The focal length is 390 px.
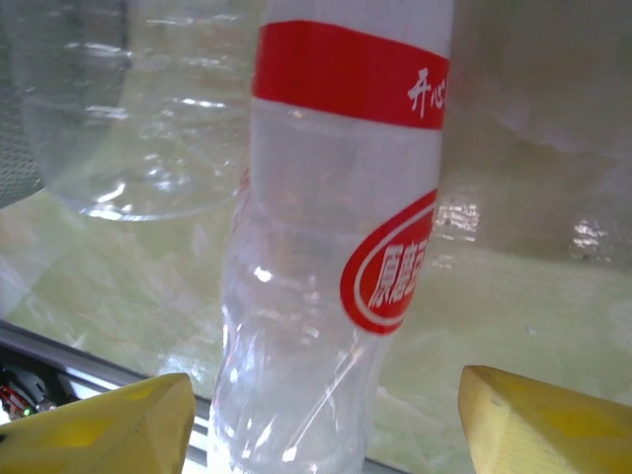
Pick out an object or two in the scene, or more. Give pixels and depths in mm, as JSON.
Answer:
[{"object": "red-white-label bottle", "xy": [326, 248], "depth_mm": 77}]

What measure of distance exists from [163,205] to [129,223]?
1.06 inches

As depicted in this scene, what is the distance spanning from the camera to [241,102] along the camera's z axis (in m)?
0.123

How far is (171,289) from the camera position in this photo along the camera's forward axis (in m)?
0.190

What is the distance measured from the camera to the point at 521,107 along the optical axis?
97 mm

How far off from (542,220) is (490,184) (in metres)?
0.018

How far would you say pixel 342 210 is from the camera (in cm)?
7.5

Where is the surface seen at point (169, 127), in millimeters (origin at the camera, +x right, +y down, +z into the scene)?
(-55, -41, 141)

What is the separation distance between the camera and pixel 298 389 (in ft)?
0.305

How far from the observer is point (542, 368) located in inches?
5.12

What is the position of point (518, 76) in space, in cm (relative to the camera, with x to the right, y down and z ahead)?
(5.0, -4.0, 9.5)

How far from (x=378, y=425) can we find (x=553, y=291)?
10.3 centimetres

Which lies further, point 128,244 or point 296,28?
point 128,244

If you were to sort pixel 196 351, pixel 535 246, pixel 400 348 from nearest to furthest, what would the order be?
pixel 535 246 → pixel 400 348 → pixel 196 351

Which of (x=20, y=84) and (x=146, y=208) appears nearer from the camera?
(x=20, y=84)

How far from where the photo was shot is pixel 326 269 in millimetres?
78

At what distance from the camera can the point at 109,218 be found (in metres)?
0.182
